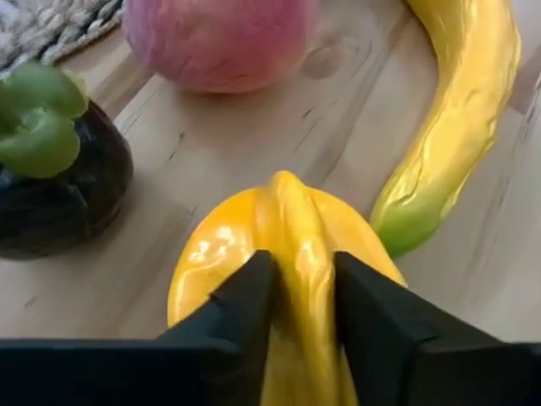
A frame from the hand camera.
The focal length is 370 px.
Give the depth of the surface at (401, 169) relative to the camera. (in meters)
0.155 m.
Please report the distance between the lens and the starfruit @ (290, 243). (in meters)
0.098 m.
Distance of the surface at (327, 265) from the lens? (in meters)
0.092 m.
Which is farther out, the surface at (265, 365) or the surface at (502, 148)?
The surface at (502, 148).
